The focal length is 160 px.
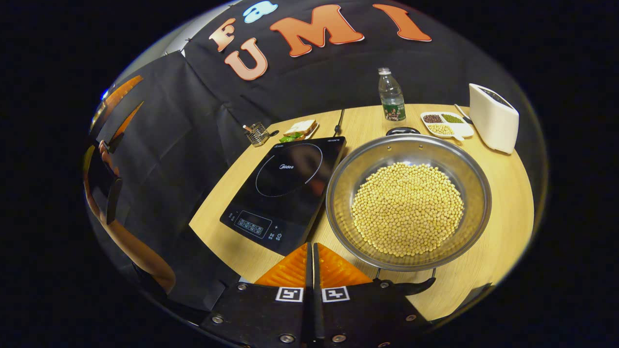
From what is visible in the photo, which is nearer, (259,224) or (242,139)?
(259,224)

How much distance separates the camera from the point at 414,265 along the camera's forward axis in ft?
0.330

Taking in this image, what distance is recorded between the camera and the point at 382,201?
237 millimetres

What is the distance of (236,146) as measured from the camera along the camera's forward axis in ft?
3.427

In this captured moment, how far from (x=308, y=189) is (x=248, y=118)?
0.857 metres

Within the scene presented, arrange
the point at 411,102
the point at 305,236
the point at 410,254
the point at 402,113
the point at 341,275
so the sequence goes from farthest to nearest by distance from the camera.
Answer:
the point at 411,102 > the point at 402,113 > the point at 305,236 > the point at 410,254 > the point at 341,275

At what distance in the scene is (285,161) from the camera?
0.400 meters

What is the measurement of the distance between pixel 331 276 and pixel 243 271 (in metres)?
0.271

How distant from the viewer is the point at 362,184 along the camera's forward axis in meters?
0.273

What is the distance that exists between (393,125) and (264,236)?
0.422m

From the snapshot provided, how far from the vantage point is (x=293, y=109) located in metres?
0.803

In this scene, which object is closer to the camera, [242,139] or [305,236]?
[305,236]

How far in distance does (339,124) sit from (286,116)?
0.440m

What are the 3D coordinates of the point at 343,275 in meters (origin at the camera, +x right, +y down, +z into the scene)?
(0.022, 0.074, 0.078)

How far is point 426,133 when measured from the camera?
33.5 cm

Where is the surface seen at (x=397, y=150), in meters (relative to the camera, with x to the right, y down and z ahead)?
(0.169, -0.053, 0.262)

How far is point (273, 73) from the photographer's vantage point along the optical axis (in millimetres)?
622

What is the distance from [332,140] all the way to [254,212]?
0.887 ft

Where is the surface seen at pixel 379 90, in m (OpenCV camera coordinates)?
(0.173, -0.240, 0.310)

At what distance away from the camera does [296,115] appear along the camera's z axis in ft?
2.741

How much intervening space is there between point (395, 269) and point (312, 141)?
15.29 inches

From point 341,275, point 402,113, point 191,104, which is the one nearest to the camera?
point 341,275
